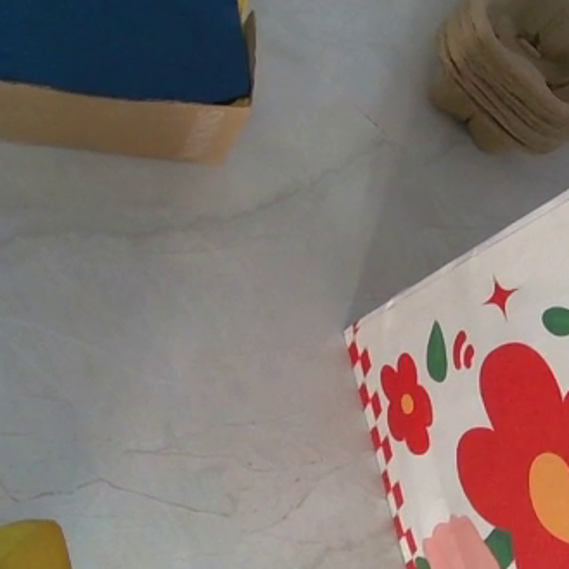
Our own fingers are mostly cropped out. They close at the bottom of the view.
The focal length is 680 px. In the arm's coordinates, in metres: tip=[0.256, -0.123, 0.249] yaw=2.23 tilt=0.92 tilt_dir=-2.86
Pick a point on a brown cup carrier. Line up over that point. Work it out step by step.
Brown cup carrier: at (537, 45)
Where the gripper would land: (99, 565)
Gap right in the picture ≈ 0.226 m
Gap up in the picture ≈ 0.310 m
Picture right, in the arm's axes = (cos(yaw), sin(yaw)) = (cos(2.23), sin(2.23)) = (-0.612, 0.790)
Picture up, in the arm's axes = (-sin(yaw), cos(yaw)) = (-0.790, -0.612)
Move = gap right × picture right + gap up × picture up = 0.226 × (-0.612, 0.790) + 0.310 × (-0.790, -0.612) = (-0.383, -0.011) m
Target = tip + move = (0.256, -0.123) + (-0.383, -0.011) = (-0.127, -0.134) m
Distance to move = √((-0.383)² + (-0.011)²) = 0.383 m
Lined up before moving (within 0.02 m)? 0.383 ≥ 0.02, so no
